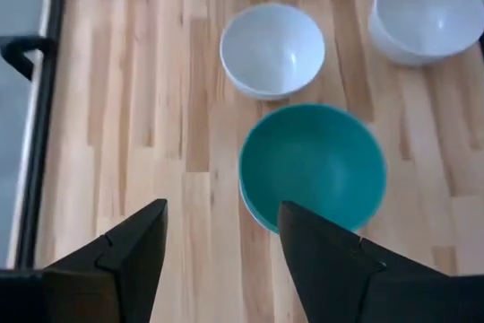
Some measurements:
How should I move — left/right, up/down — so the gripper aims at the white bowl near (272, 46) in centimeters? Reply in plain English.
Lining up the fingers on the white bowl near (272, 46) means moving them 10.6 cm to the right and 7.5 cm up.
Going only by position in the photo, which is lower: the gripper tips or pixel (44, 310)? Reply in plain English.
Pixel (44, 310) is lower in the photo.
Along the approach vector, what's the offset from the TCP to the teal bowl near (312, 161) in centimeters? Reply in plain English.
Depth-wise, along the approach, the teal bowl near (312, 161) lies in front of the fingers by 27.1 cm.
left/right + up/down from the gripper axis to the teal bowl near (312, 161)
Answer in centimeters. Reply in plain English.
Aligning the claw with the teal bowl near (312, 161) in gripper coordinates takes 13.7 cm to the right and 7.4 cm down.
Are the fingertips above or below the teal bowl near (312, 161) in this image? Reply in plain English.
In the image, the fingertips are below the teal bowl near (312, 161).
